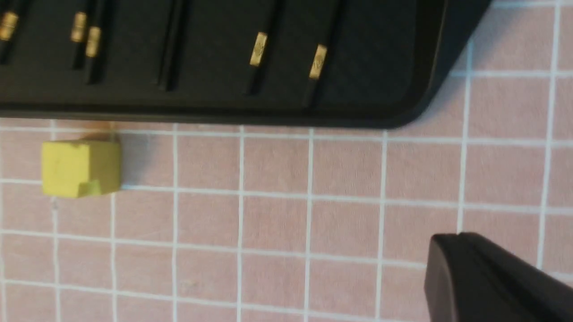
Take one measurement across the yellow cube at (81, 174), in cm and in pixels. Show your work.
Physical span ~ 4.0 cm
Edge pixels: (81, 139), (81, 197)
Span in the image = 197 - 139 = 58 px
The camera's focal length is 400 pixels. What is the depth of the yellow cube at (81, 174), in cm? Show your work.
Distance from the camera = focal length * physical span / span in the image = 400 * 4.0 / 58 = 27.6 cm
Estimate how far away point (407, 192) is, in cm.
28.0
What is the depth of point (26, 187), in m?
0.329
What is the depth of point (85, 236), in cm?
32.4
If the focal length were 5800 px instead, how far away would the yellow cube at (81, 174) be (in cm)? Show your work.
Distance from the camera = focal length * physical span / span in the image = 5800 * 4.0 / 58 = 400.0 cm
